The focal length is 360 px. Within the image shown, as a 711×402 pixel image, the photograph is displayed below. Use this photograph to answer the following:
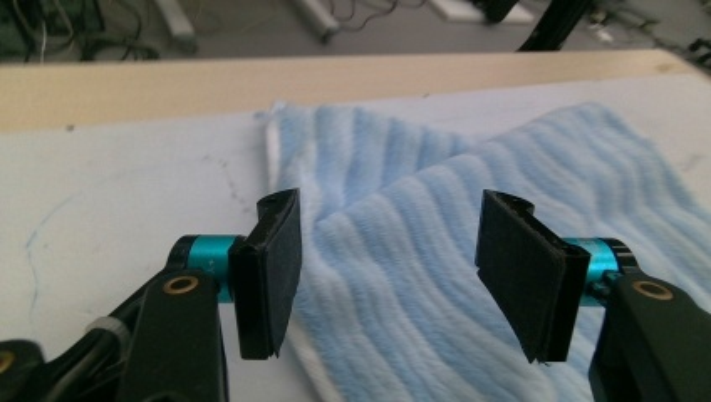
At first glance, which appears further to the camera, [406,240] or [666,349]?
[406,240]

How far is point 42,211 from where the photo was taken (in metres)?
0.14

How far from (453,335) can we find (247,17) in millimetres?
1625

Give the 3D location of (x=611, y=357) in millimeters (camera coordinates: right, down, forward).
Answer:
(47, 29, 66)

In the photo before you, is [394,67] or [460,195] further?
[394,67]

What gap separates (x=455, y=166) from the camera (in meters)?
0.21

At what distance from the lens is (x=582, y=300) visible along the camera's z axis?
74 mm

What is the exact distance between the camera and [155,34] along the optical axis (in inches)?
50.30

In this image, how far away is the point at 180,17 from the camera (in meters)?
1.30

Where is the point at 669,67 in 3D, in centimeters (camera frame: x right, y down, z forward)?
(40.1, -16.8, 45.8)

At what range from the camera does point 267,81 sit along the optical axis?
8.78 inches

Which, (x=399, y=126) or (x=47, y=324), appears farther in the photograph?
(x=399, y=126)

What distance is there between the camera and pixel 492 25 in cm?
208.3

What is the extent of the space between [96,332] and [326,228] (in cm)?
10.5

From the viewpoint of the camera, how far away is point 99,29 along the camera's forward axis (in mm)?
1211

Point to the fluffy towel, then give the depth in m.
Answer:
(435, 226), 0.176 m

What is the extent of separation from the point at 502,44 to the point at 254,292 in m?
2.22

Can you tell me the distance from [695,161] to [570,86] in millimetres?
112
